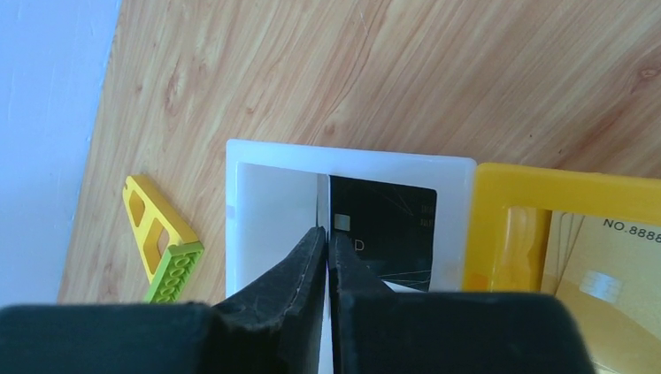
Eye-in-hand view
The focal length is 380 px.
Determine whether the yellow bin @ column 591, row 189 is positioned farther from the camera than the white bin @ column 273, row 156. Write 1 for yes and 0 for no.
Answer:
0
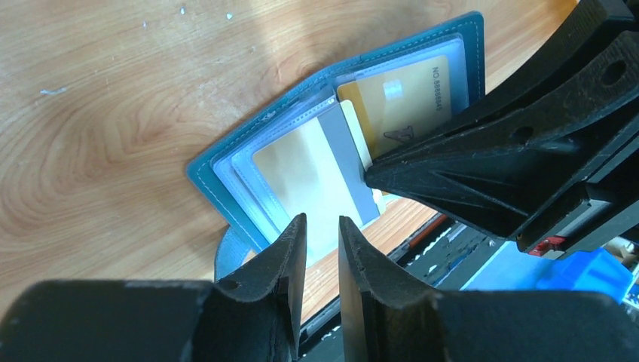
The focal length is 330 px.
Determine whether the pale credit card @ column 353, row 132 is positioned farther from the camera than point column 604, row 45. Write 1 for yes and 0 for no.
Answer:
1
